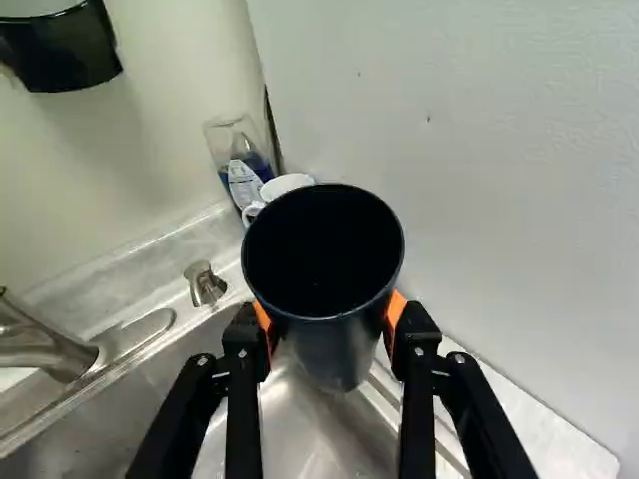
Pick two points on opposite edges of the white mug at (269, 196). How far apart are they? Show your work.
Physical size ≈ 12.2 cm
Opposite edges: (242, 214), (304, 173)
Size in the image = √((304 − 242)² + (214 − 173)²) = 74 px
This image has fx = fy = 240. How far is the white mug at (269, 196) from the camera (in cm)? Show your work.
Distance from the camera = focal length × physical size / size in the image = 240 × 12.2 / 74 = 39.6 cm
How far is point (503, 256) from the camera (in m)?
0.214
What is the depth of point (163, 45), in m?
0.313
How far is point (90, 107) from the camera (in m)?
0.296
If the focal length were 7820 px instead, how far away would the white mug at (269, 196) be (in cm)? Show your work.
Distance from the camera = focal length × physical size / size in the image = 7820 × 12.2 / 74 = 1289.2 cm
